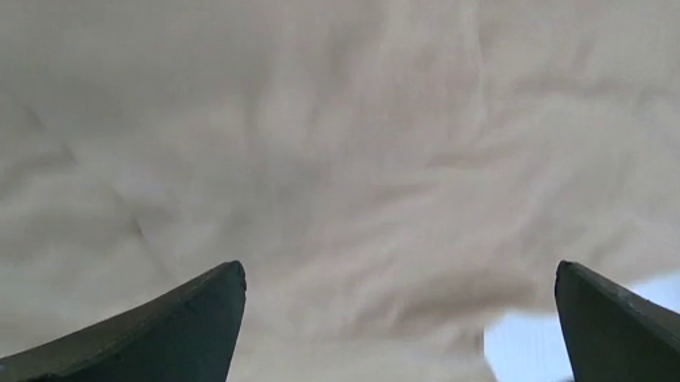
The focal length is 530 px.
Measure the gap from the fingertips to the tan t-shirt located at <374, 124>.
A) 12.6 cm
B) 18.6 cm
Answer: A
